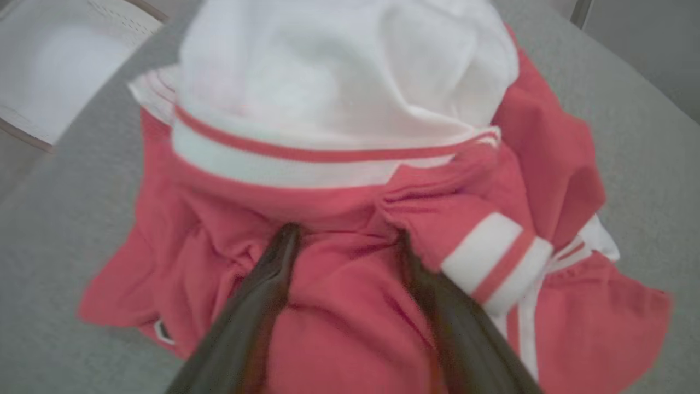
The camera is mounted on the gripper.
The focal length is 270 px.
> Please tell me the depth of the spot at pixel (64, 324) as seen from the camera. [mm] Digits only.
118
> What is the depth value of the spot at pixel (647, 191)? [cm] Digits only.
19.0
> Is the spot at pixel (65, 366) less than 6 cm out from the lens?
no
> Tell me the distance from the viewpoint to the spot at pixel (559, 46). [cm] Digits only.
20.9
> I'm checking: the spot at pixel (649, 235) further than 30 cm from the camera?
no
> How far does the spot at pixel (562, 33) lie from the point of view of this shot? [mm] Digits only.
216
